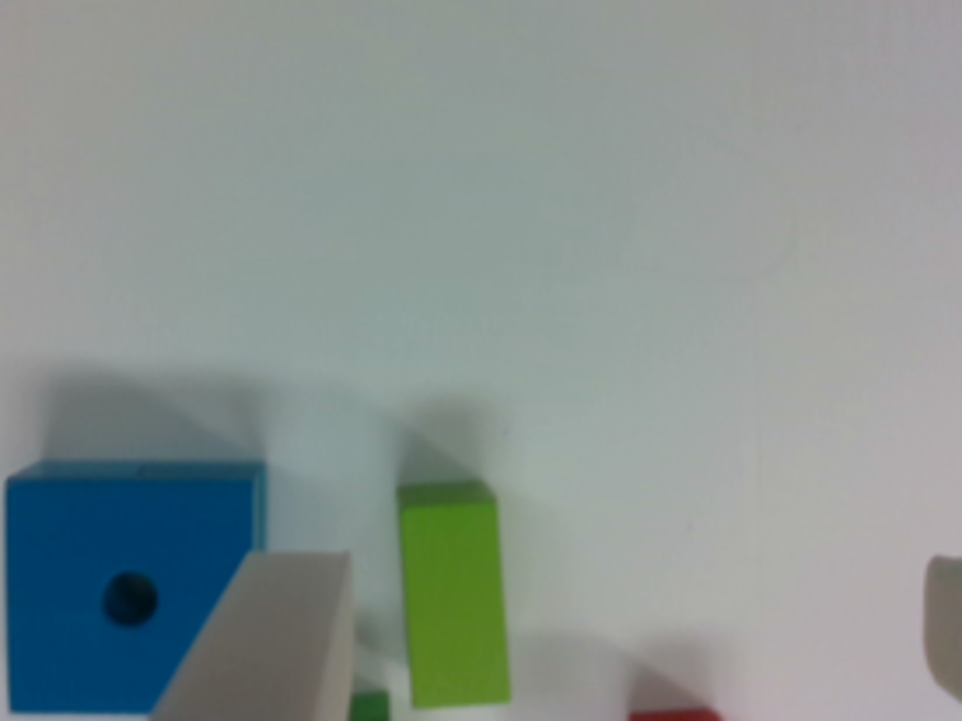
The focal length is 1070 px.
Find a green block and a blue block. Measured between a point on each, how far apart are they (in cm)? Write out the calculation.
Green block: pixel (449, 519), depth: about 30.8 cm
Blue block: pixel (124, 551), depth: about 30.7 cm
Offset in the image plane: about 9.3 cm
Depth offset = 30.8 - 30.7 = 0.1 cm
Distance = sqrt(offset in the image plane^2 + depth offset^2) = sqrt(9.3^2 + 0.1^2) = 9.3 cm
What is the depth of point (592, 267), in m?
0.331
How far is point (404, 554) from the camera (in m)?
0.309
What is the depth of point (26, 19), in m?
0.327
